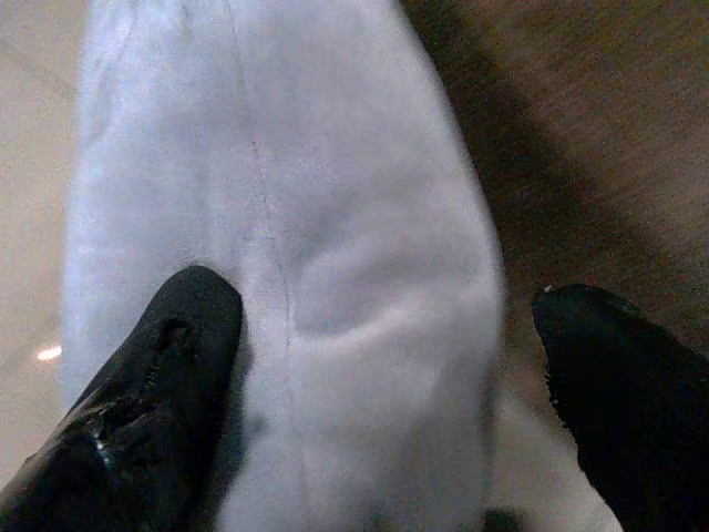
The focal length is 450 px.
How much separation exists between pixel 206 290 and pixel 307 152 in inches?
1.48

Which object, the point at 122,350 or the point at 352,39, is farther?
the point at 352,39

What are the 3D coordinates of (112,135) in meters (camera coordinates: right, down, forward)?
(-0.060, -0.031, 0.111)

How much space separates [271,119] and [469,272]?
0.055 meters

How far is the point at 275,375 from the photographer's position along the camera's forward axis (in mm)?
89

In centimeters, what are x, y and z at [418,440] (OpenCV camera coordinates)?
(1.2, 3.4, 8.6)

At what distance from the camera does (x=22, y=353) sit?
1.698 ft

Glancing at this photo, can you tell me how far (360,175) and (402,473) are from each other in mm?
60

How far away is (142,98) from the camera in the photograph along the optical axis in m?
0.110

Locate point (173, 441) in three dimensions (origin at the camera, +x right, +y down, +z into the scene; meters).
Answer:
(-0.028, 0.027, 0.069)

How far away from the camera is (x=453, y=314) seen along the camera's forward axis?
0.094 metres

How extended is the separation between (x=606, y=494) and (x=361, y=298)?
0.058 metres

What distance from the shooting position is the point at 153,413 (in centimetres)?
6.5

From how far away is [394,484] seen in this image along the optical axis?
82 millimetres

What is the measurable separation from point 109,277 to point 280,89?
0.059m

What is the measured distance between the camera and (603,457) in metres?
0.084

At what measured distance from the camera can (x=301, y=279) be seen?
97mm

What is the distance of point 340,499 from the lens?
7.9cm

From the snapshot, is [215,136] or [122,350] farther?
[215,136]

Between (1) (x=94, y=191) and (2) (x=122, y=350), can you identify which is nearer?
(2) (x=122, y=350)

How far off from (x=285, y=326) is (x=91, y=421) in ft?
0.137
